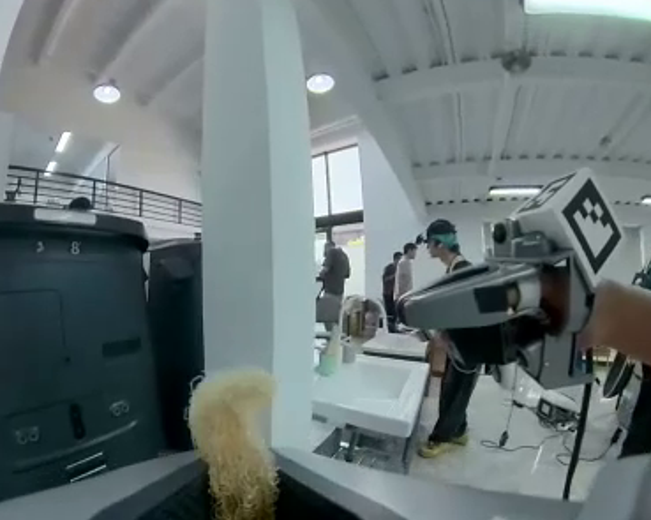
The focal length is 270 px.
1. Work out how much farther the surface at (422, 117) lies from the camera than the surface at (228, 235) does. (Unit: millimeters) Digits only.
2115
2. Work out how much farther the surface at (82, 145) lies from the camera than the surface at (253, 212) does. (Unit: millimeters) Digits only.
2959
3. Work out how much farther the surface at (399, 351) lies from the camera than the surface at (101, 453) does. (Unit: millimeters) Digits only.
1247
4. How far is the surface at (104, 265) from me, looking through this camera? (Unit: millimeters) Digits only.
477
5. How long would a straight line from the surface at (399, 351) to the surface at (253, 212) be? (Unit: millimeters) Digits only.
1356
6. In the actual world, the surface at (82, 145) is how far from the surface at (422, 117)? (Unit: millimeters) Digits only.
5353
